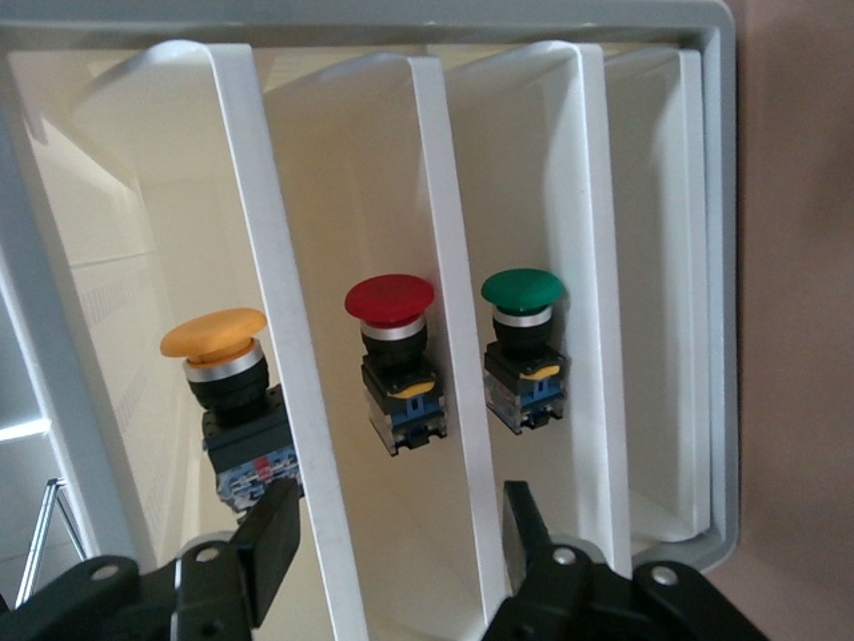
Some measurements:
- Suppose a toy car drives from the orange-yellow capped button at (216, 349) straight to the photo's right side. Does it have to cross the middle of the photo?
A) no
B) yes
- B)
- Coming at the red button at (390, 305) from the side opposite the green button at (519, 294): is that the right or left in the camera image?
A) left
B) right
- A)
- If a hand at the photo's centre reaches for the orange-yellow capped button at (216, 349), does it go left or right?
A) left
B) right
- A)
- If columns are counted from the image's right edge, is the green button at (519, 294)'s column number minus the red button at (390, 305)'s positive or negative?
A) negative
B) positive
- A)
